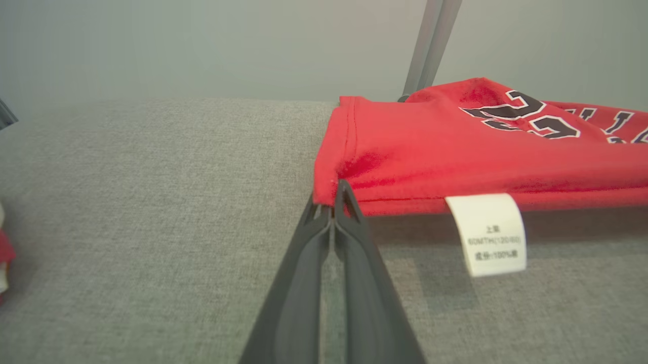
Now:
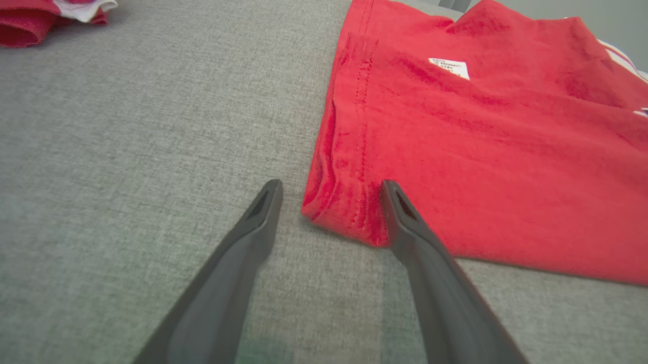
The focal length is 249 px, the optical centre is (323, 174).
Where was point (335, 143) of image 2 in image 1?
moved
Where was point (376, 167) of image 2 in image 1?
moved
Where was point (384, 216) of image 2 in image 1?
moved
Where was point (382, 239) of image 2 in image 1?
moved
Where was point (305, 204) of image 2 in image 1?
moved
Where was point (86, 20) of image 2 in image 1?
out of view
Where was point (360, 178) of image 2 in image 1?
moved
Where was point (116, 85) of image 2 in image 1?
out of view
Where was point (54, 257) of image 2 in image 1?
out of view
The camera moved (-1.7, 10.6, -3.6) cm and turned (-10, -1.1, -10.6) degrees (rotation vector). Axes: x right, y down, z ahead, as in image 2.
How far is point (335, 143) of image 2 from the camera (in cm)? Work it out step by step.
In image 1: it moved, so can't triangulate
Depth by eye ~ 11.1 cm
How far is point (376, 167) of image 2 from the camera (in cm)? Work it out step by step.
In image 1: it moved, so can't triangulate
Depth by eye ~ 11.0 cm
